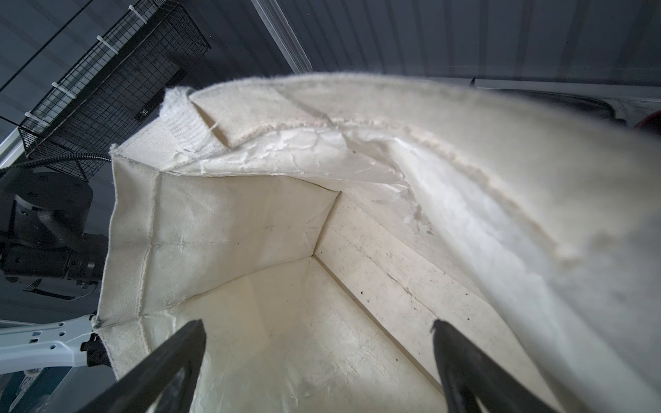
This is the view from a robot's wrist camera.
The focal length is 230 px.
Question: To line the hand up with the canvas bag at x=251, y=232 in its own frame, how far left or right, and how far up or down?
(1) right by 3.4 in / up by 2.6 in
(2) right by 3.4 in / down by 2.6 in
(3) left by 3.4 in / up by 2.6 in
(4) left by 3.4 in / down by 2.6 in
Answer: 4

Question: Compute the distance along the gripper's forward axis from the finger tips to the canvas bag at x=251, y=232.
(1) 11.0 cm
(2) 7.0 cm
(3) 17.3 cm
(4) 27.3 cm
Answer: 3

